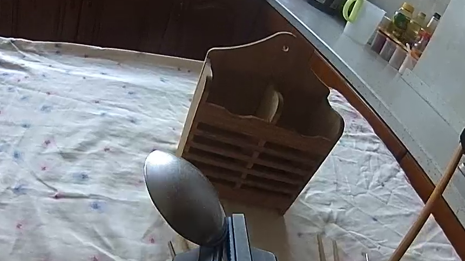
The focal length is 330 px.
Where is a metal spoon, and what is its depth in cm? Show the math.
Position in the image: (183, 195)
Edge pixels: (162, 215), (207, 179)
Size in pixels = √((207 − 162)² + (215 − 179)²) = 58 px
True size ≈ 1.9 cm
Depth = focal length × true size ÷ size in pixels = 330 × 1.9 ÷ 58 = 10.8 cm
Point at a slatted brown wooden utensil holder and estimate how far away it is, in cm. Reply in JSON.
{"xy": [261, 122], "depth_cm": 30.7}
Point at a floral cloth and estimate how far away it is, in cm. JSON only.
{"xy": [15, 178], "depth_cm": 28.9}
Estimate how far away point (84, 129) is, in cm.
37.9
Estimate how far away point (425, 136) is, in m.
0.636
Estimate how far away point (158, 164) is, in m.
0.107
